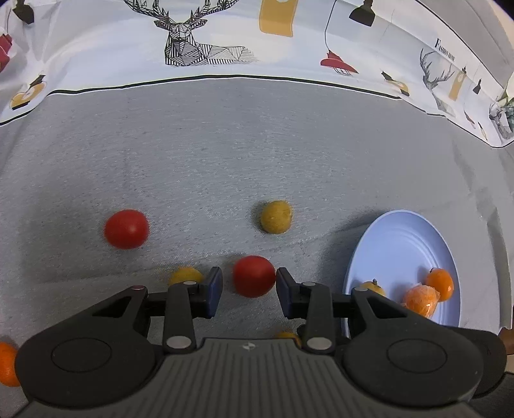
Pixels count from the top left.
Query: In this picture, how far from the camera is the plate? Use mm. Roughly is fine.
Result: around 224 mm
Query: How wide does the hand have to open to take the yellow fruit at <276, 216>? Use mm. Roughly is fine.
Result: around 27 mm
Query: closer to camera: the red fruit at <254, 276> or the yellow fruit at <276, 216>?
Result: the red fruit
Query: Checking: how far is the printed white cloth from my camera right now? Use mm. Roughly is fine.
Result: around 283 mm
